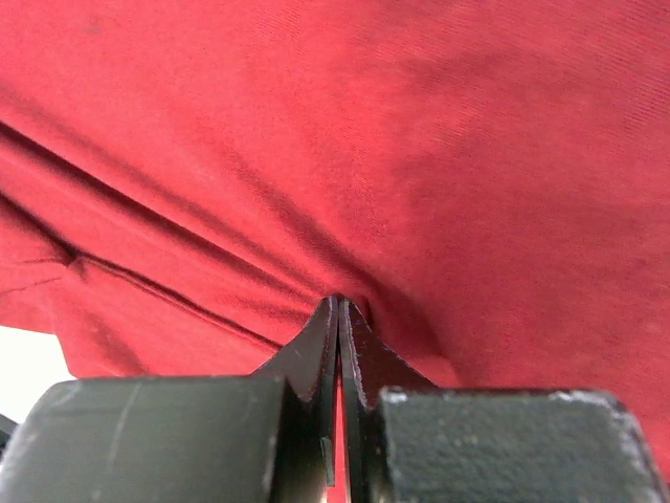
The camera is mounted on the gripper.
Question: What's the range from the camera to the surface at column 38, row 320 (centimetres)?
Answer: It's about 22.9 cm away.

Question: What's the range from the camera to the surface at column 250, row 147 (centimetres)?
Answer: It's about 12.3 cm away.

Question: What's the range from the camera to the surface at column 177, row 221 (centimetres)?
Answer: It's about 15.3 cm away.

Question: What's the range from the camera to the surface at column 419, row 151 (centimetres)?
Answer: It's about 10.7 cm away.

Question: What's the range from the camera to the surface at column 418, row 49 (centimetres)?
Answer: It's about 9.4 cm away.

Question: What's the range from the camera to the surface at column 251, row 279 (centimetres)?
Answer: It's about 15.4 cm away.

